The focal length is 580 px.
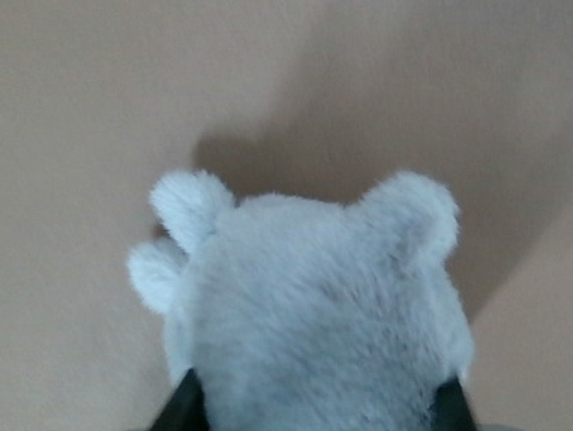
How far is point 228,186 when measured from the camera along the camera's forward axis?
0.19 metres

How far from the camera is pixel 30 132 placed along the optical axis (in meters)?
0.20

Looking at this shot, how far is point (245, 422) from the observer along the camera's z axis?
0.14 m

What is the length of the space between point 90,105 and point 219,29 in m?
0.05

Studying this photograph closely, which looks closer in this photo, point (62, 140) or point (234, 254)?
point (234, 254)

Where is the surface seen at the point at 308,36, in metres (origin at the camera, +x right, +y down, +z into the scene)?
(0.007, -0.053, 0.170)

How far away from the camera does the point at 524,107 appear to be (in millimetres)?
165

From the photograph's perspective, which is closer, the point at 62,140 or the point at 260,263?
the point at 260,263

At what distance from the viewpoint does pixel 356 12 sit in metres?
0.17

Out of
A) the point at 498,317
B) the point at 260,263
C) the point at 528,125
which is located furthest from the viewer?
the point at 498,317

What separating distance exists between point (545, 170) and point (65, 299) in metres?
0.17

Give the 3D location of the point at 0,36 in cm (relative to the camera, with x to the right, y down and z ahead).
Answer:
(-8.8, -5.6, 18.7)

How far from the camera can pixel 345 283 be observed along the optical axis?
0.456 feet

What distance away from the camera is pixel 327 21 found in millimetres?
168

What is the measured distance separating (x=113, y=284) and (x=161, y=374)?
3.6cm

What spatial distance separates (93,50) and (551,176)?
146 mm

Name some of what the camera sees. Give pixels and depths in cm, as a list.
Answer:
- grey plush toy (312, 343): 13.8 cm

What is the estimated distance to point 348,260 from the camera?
140 mm
